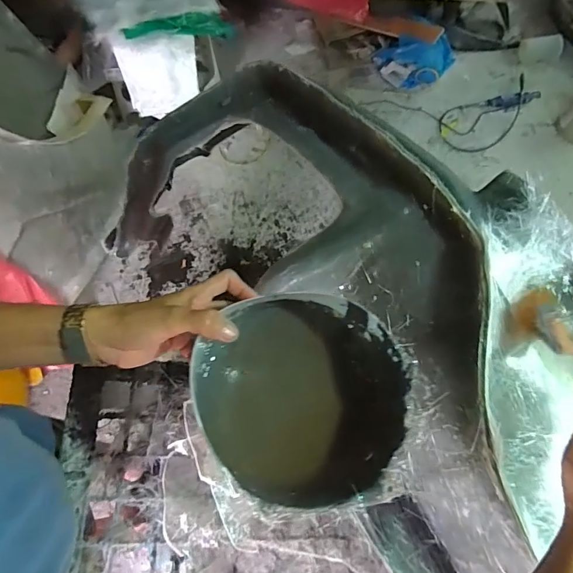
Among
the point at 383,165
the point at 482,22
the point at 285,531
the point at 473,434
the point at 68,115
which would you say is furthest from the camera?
the point at 482,22

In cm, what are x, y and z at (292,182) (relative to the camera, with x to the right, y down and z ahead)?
(2.4, -40.6, 167.5)

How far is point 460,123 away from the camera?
1844 mm

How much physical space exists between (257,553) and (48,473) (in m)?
0.302

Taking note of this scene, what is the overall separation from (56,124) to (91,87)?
177 millimetres

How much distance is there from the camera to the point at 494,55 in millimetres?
1972

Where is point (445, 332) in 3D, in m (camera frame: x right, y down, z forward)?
(0.172, 0.050, 0.468)

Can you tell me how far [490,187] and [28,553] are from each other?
1.916ft

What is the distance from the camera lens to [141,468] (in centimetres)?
60.9

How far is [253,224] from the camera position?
162.6 centimetres

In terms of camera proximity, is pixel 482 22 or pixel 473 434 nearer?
pixel 473 434

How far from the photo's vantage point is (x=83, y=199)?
4.421 ft

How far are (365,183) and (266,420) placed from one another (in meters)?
0.315

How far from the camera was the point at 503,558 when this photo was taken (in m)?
0.408

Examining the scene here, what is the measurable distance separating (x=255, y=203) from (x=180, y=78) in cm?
49.3

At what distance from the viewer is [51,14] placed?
63.71 inches

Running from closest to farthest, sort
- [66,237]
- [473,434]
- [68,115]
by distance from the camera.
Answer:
[473,434], [66,237], [68,115]

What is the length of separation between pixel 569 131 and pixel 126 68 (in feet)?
5.747

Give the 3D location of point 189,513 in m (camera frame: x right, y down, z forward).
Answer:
(-0.132, 0.310, 0.588)

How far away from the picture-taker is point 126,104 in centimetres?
162.4

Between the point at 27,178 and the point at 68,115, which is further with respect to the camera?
the point at 68,115

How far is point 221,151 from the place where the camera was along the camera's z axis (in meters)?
1.777

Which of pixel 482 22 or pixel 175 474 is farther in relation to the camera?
pixel 482 22
